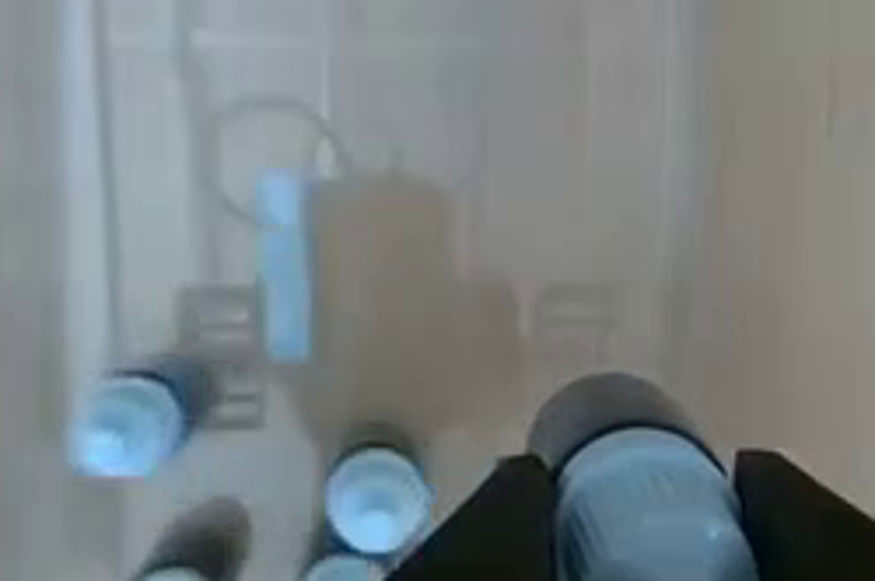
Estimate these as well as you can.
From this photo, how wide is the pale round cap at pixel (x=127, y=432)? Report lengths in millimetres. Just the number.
19
